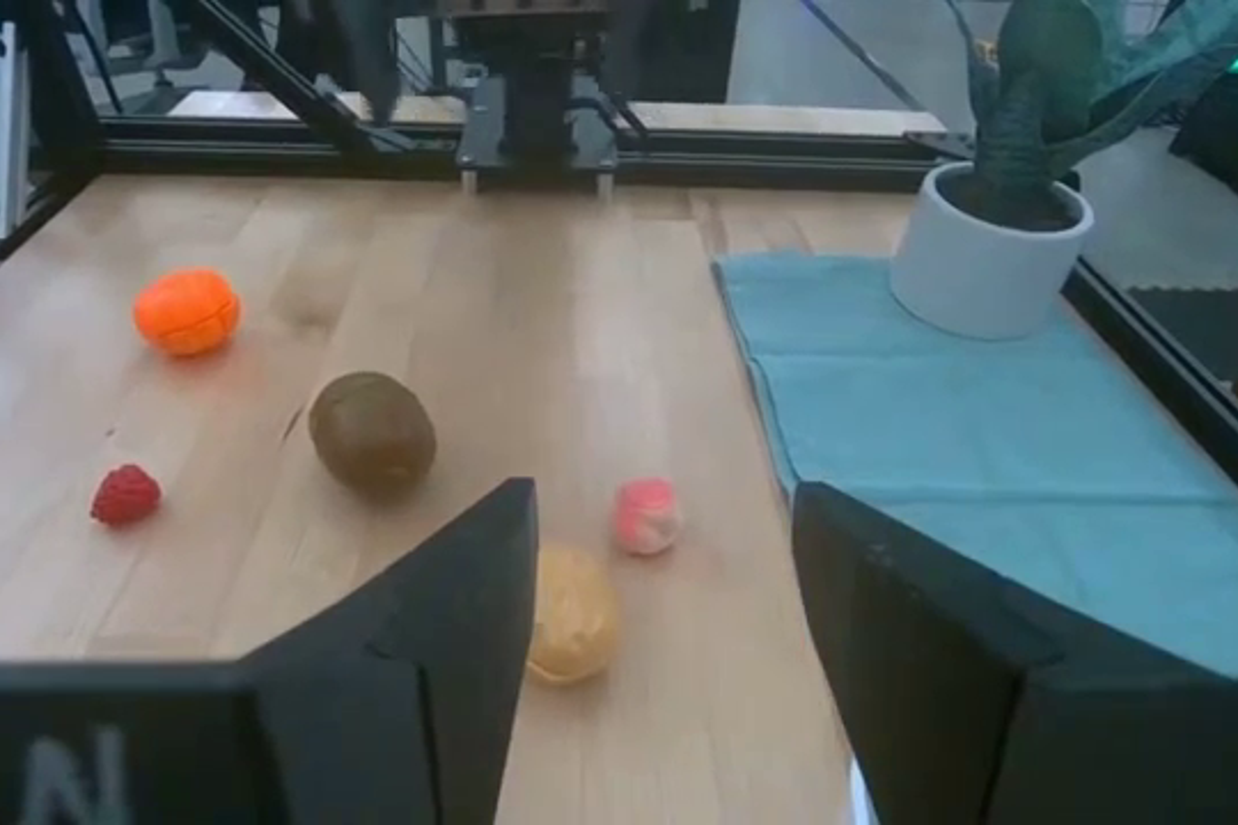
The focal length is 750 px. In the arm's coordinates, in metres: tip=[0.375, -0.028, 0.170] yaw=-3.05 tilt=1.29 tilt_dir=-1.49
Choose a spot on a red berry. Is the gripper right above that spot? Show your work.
Red berry: at (127, 500)
Where the gripper would land: below the image
Error right in the image: about -0.209 m
Error up in the image: about 0.158 m
Image right, in the arm's axes = (cos(yaw), sin(yaw)) = (cos(-3.05), sin(-3.05)) = (-0.996, -0.091)
Image up, in the arm's axes = (-sin(yaw), cos(yaw)) = (0.091, -0.996)
Move = error right * image right + error up * image up = -0.209 * (-0.996, -0.091) + 0.158 * (0.091, -0.996) = (0.223, -0.138) m
New position = tip + move = (0.375, -0.028) + (0.223, -0.138) = (0.598, -0.166) m
Distance to move = sqrt(0.223^2 + (-0.138)^2) = 0.262 m
Lined up (within 0.02 m)? 0.262 >= 0.02, so no
